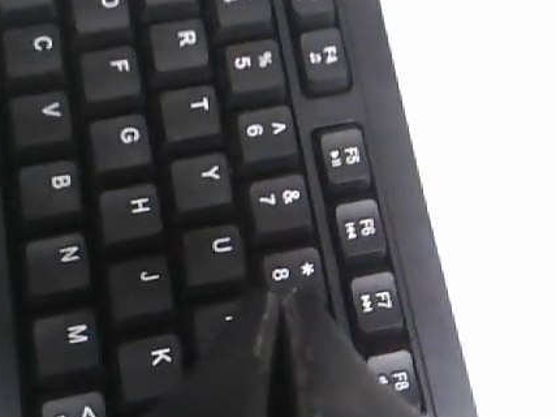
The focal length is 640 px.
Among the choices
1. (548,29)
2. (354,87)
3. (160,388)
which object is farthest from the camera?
(548,29)

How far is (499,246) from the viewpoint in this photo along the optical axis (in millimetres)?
184

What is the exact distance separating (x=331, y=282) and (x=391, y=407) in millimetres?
83

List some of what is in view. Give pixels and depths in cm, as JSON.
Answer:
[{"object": "keyboard", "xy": [116, 140], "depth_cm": 16.4}]

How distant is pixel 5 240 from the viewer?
0.517 feet

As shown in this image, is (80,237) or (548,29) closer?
(80,237)

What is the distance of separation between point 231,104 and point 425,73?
6.2 centimetres

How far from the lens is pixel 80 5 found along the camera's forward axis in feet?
0.56

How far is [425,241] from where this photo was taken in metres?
0.16

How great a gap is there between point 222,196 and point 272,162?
16 mm

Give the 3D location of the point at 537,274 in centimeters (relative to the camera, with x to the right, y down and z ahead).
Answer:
(7.3, 1.9, 18.4)

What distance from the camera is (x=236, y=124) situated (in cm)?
16.6

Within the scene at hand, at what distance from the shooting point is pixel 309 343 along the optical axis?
0.09 meters

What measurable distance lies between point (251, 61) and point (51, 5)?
0.181 ft

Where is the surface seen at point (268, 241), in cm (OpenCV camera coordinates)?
(-0.2, 0.8, 16.1)

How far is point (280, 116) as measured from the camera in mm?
167

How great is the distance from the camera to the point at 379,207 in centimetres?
16.5

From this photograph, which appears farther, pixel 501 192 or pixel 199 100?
pixel 501 192
